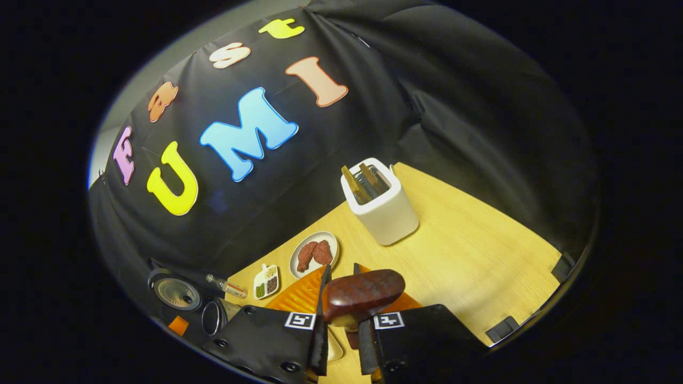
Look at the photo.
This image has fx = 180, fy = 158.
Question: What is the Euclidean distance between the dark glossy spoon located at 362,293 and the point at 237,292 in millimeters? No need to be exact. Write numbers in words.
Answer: Seven hundred sixty-three millimetres

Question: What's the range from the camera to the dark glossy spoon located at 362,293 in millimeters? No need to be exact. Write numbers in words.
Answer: Sixty-one millimetres

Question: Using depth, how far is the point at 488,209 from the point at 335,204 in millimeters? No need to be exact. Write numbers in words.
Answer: Six hundred twenty-two millimetres

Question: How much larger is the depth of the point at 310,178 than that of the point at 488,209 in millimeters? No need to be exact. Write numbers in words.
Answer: Four hundred twenty millimetres

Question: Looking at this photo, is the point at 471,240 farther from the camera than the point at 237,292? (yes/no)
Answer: No

